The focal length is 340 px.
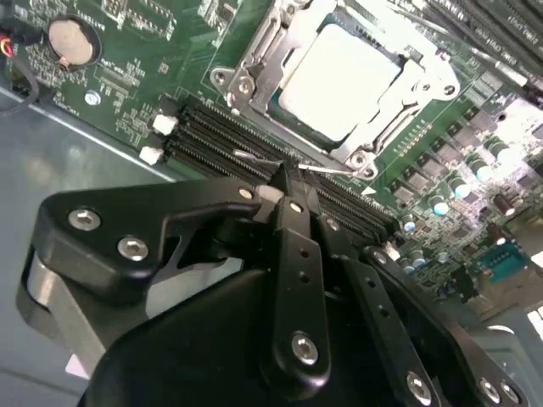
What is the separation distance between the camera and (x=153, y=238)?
2.95 inches

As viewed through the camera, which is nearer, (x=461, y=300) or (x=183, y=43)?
(x=183, y=43)

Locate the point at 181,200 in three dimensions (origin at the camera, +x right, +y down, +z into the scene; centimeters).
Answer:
(-2.4, 0.0, 9.2)

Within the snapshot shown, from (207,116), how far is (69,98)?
0.075 metres

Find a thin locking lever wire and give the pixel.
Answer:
[330, 170]

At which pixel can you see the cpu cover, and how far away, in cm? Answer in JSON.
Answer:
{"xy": [392, 114], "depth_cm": 16.2}

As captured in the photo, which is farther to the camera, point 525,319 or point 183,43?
point 525,319

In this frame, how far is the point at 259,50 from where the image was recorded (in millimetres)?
149

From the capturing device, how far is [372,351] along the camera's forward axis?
0.072 metres

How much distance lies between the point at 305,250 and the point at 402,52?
0.350ft

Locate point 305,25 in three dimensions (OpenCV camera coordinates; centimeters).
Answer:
(1.5, -7.4, 14.1)

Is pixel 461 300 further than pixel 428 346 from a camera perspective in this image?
Yes

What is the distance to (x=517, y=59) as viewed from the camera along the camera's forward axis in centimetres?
14.6

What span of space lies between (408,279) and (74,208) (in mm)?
100

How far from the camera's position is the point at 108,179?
0.196 metres

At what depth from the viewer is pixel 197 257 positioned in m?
0.104

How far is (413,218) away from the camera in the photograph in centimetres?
20.3

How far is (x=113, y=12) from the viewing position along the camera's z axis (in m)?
0.151

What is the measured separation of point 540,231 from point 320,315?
0.175 metres
